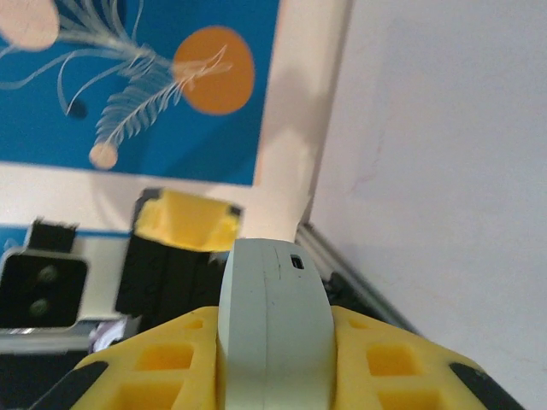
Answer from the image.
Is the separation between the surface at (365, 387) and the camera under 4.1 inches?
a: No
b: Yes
b
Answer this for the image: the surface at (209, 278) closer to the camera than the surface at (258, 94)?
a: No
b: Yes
b
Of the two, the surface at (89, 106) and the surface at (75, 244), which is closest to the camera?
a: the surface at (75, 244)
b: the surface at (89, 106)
a
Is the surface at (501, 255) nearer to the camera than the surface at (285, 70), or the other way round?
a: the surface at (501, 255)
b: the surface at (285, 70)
a
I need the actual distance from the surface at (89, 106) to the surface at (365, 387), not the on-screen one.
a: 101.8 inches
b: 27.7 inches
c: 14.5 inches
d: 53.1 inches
b
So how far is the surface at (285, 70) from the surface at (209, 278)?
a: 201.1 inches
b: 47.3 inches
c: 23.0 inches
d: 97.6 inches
c
